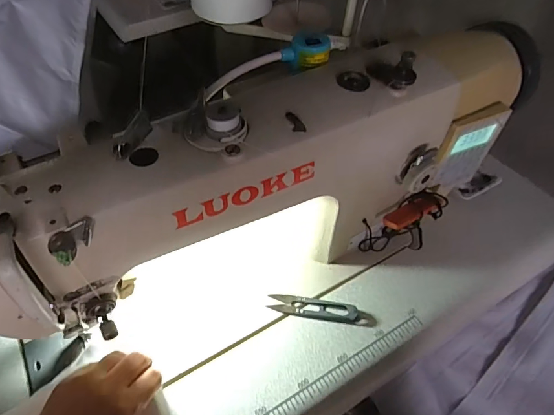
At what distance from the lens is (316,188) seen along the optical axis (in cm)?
35.5

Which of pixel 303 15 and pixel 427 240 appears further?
pixel 303 15

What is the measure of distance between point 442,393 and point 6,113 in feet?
3.190

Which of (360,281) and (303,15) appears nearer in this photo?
(360,281)

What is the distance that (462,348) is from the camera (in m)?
0.633

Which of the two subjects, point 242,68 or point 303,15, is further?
point 303,15

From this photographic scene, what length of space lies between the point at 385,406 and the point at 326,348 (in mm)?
317

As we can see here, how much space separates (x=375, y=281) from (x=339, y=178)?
0.174 m

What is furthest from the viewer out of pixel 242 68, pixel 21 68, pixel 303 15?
pixel 21 68

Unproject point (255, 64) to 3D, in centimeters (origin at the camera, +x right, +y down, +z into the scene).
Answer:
(-2.3, -14.9, 40.2)

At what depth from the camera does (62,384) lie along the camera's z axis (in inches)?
12.51

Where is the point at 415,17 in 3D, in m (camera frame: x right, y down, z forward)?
(0.299, -0.412, 0.863)

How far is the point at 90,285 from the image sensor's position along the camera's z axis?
29.3 cm

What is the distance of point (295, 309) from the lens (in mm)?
446

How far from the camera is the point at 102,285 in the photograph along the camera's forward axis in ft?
0.987

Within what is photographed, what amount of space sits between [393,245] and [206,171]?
12.18 inches

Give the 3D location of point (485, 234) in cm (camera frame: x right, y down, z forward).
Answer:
(27.2, 3.5, 52.7)

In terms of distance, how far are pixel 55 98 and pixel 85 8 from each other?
22.9cm

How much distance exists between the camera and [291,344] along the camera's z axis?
1.393 ft

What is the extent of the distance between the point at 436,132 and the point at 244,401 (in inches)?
13.18

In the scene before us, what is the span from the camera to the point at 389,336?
438mm

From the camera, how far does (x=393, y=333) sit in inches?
17.38

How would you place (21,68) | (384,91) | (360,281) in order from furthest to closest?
(21,68) → (360,281) → (384,91)
